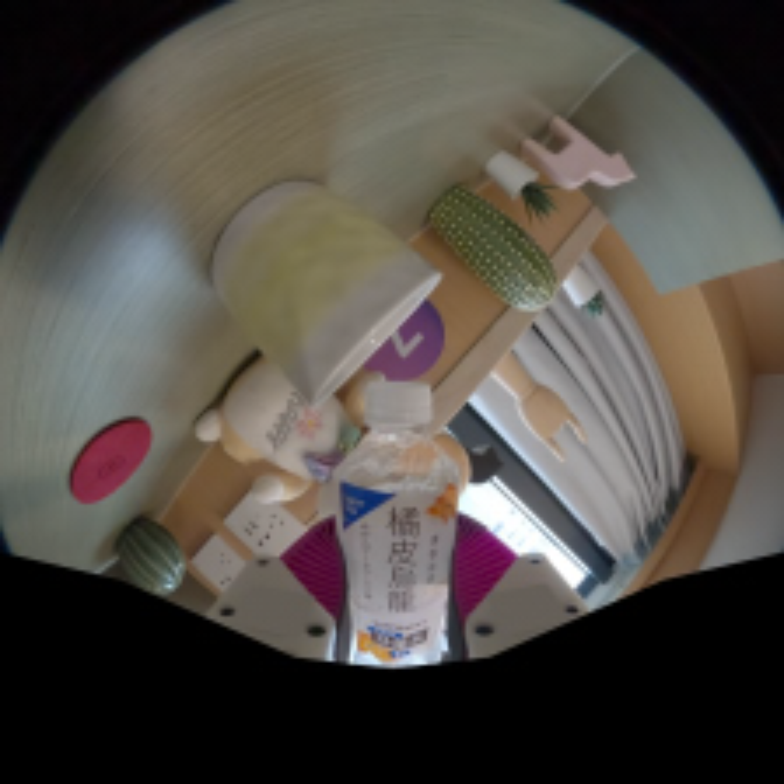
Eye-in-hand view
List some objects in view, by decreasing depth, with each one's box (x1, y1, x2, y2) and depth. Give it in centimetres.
- white curtain: [469, 252, 686, 564]; 80.5 cm
- wooden hand: [494, 354, 588, 462]; 50.1 cm
- purple round disc: [364, 301, 444, 382]; 37.8 cm
- white power outlet: [224, 494, 308, 556]; 34.9 cm
- white power outlet: [192, 536, 245, 592]; 34.2 cm
- green striped ball: [427, 186, 556, 312]; 30.7 cm
- teddy bear: [196, 357, 469, 504]; 24.8 cm
- white cup: [214, 182, 441, 406]; 10.4 cm

